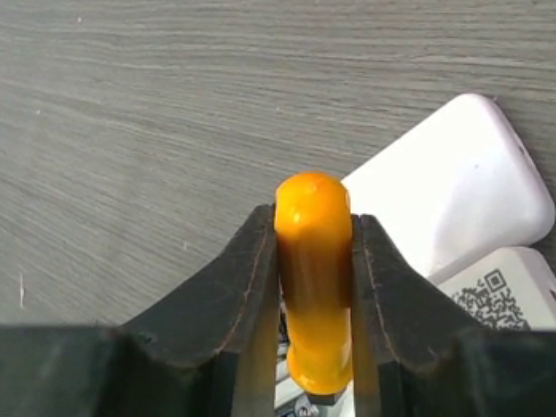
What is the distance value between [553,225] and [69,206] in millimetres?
301

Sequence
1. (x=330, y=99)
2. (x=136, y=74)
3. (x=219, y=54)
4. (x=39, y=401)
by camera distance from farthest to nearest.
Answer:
1. (x=136, y=74)
2. (x=219, y=54)
3. (x=330, y=99)
4. (x=39, y=401)

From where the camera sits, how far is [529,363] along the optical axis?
3.3 cm

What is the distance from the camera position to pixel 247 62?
0.30 meters

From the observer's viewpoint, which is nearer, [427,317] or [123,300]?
[427,317]

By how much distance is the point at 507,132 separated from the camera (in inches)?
7.56

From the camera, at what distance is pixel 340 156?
25.6cm

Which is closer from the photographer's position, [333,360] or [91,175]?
[333,360]

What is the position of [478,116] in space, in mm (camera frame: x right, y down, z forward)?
(65, -29, 195)

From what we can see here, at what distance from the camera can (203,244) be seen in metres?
0.31

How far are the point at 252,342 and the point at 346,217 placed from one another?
0.05 m

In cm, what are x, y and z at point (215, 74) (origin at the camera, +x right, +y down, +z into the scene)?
(-3.2, -6.9, 31.9)

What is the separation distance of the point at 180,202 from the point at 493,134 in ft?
0.58

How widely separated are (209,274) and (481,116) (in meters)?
0.13

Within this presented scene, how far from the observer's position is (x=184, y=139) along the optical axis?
330mm

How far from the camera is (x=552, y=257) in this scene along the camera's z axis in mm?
192

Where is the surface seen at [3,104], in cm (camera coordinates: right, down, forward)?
(-21.1, -8.2, 49.3)

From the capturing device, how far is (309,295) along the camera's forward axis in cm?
13.2

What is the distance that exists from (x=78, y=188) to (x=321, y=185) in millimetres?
304

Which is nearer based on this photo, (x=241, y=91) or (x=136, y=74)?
(x=241, y=91)

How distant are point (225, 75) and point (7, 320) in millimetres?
240

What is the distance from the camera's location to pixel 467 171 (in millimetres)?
195

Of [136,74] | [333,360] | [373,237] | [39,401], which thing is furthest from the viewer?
[136,74]
